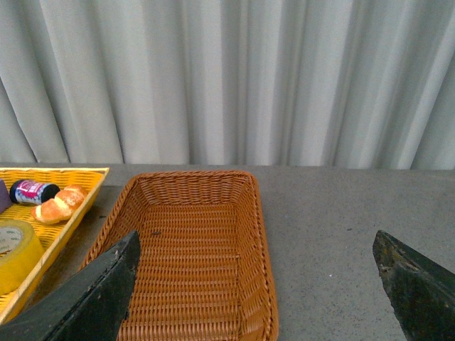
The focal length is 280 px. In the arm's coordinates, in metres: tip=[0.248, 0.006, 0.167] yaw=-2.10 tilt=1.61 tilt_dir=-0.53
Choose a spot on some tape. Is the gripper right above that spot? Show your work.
Tape: pixel (21, 248)
Going straight down, the gripper lands: below the image
Offset right in the image ≈ -0.297 m
Offset up in the image ≈ 0.213 m
Image right, in the arm's axes = (cos(yaw), sin(yaw)) = (cos(-2.10), sin(-2.10)) = (-0.505, -0.863)
Image up, in the arm's axes = (-sin(yaw), cos(yaw)) = (0.863, -0.505)
Move = offset right × image right + offset up × image up = -0.297 × (-0.505, -0.863) + 0.213 × (0.863, -0.505) = (0.334, 0.149) m
Goal = tip + move = (0.248, 0.006) + (0.334, 0.149) = (0.582, 0.155) m
Distance to move = √(0.334² + 0.149²) = 0.366 m
Lined up (within 0.02 m)? 0.366 ≥ 0.02, so no
